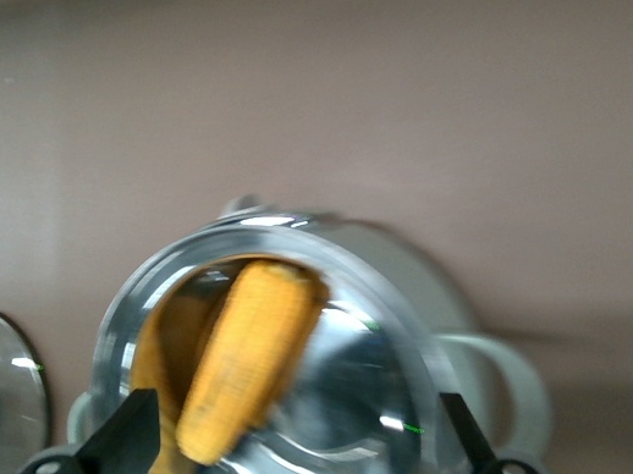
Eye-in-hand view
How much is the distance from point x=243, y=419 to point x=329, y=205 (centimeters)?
18 cm
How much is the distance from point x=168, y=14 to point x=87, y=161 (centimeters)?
18 cm
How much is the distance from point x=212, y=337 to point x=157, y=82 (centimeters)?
28 cm
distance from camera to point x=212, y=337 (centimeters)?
33 cm
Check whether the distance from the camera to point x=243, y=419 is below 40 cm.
yes
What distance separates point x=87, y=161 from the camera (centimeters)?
51 cm
